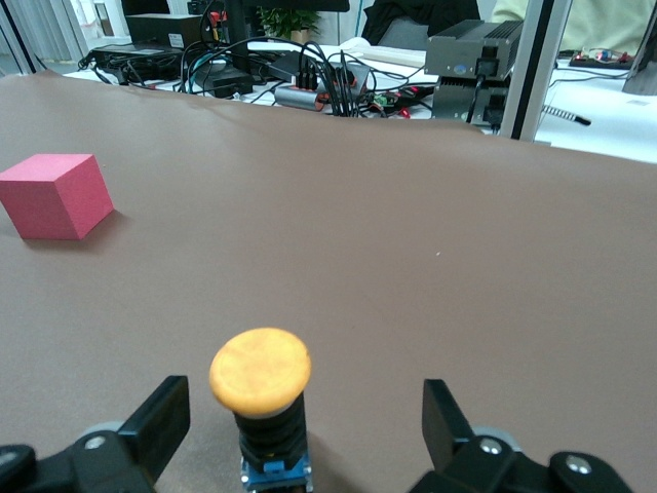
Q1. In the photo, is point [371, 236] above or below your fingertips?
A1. Point [371, 236] appears above the fingertips in the photo.

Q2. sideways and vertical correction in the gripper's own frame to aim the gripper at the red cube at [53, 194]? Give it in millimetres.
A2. It's 224 millimetres left and 95 millimetres up.

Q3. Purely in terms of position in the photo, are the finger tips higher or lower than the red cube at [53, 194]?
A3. In the photo, the finger tips appear lower than the red cube at [53, 194].

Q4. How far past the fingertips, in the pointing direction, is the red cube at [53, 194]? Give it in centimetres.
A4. About 17.7 centimetres, forward only.

